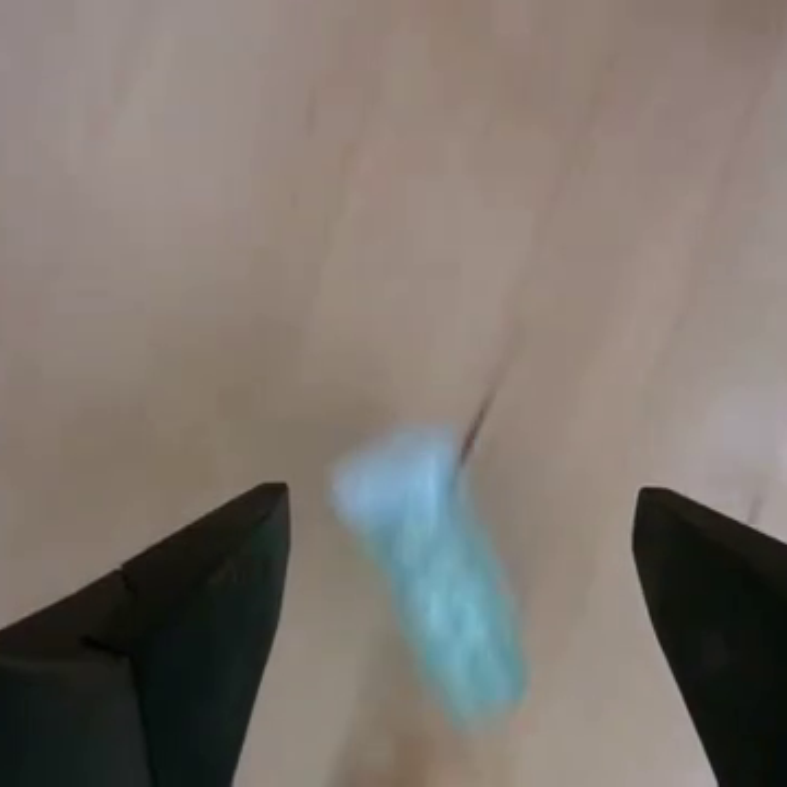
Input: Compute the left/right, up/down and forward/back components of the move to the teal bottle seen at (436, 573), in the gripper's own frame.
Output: Left: 0.001 m / down: 0.042 m / forward: 0.050 m.
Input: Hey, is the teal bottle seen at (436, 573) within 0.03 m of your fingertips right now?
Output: No.
